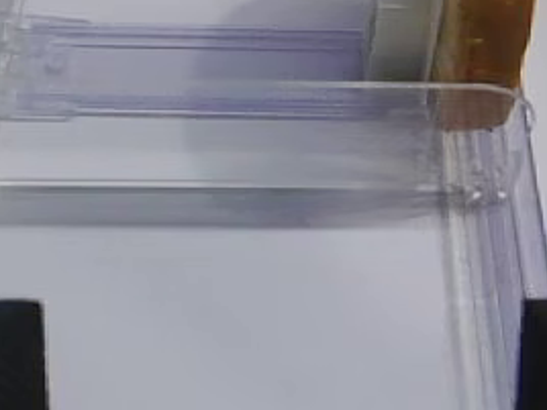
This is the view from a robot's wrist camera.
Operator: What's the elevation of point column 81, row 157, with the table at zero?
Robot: About 0.0 cm.
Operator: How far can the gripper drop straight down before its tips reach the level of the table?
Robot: About 16.0 cm.
